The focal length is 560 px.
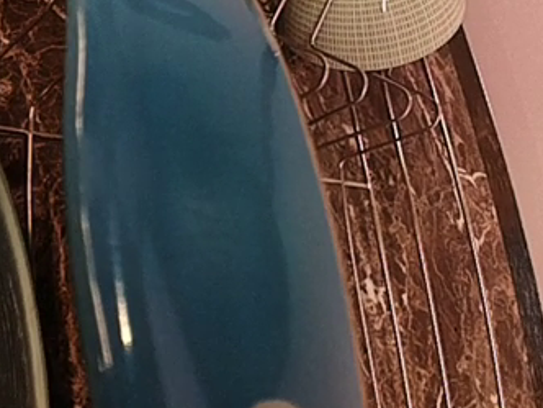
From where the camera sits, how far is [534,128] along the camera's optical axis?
1.812ft

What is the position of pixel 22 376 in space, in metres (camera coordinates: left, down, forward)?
(0.073, 0.050, 0.148)

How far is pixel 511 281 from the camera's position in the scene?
499 mm

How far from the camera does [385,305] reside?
0.36m

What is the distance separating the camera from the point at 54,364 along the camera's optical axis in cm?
20.7

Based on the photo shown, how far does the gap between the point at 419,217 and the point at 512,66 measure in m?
0.28

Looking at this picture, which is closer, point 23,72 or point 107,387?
point 107,387

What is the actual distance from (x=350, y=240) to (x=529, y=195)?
0.30m

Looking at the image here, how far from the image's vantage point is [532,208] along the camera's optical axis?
0.54m

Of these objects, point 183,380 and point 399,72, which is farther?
point 399,72

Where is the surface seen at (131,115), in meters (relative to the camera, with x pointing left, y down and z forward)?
(0.017, -0.010, 0.065)

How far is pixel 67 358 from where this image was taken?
21.1 cm

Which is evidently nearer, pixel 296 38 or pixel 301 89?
pixel 296 38

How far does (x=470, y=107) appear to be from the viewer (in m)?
0.56

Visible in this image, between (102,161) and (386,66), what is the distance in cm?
24.3

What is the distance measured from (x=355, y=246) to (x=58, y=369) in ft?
0.69

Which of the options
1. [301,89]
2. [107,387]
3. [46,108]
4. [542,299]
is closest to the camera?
[107,387]

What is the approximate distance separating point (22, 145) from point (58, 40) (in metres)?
0.06

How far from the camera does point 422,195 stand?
0.43m

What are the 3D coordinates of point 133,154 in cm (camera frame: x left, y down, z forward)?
(1.6, -0.6, 6.3)

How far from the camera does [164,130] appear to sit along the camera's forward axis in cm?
6.6

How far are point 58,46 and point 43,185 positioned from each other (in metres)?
0.07

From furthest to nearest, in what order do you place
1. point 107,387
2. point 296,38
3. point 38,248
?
point 296,38 > point 38,248 > point 107,387
